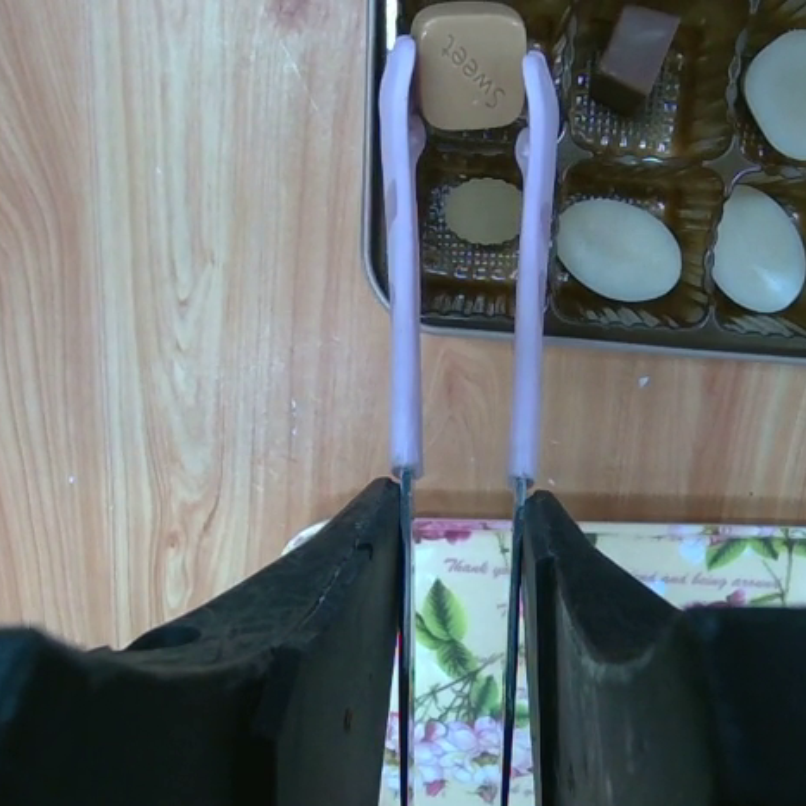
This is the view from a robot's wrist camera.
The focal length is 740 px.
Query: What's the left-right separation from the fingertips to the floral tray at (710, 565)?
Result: right 8.5 centimetres
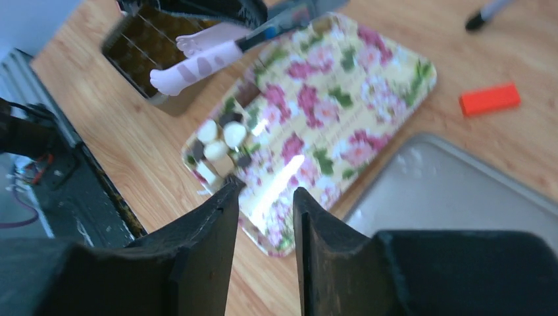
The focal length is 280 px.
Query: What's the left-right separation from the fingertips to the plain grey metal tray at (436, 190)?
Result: right 17.9 centimetres
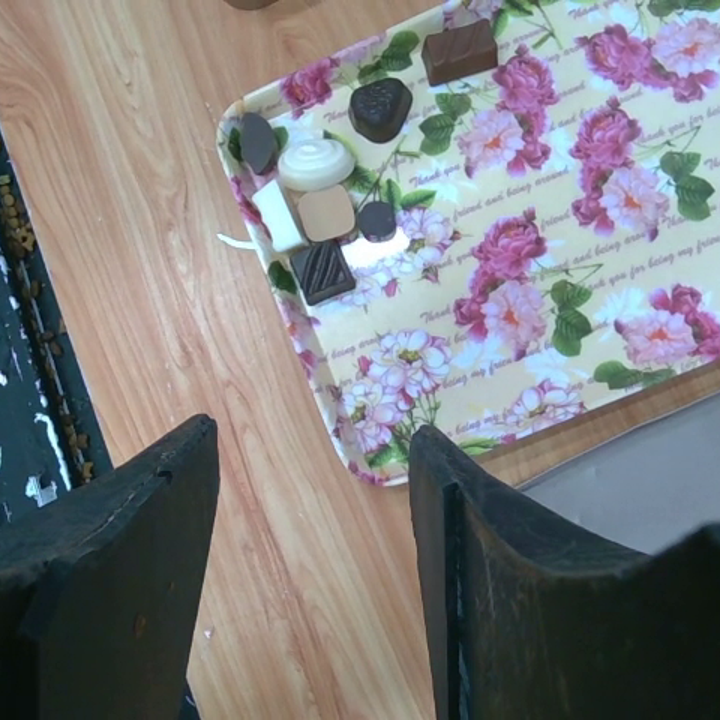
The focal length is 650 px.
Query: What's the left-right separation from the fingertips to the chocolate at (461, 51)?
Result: right 6.7 centimetres
